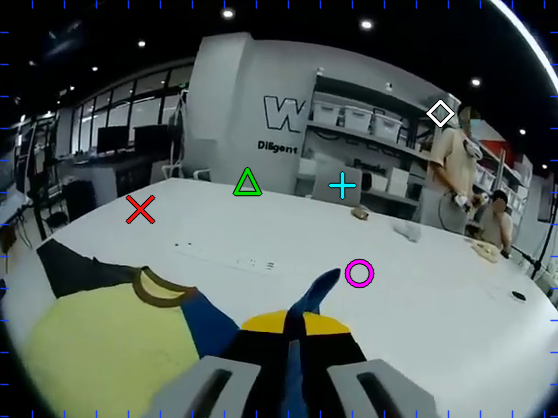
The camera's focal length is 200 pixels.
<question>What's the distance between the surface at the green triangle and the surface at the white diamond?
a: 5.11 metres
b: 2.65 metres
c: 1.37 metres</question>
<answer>b</answer>
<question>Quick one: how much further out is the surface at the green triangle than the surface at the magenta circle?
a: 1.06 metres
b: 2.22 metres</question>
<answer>b</answer>
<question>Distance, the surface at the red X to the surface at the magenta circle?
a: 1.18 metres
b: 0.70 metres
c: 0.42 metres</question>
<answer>b</answer>
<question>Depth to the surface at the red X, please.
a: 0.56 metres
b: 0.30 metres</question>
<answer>a</answer>
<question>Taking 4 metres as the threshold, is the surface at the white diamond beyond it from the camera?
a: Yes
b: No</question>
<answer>b</answer>
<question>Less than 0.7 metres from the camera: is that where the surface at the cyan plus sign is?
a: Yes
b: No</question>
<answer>b</answer>
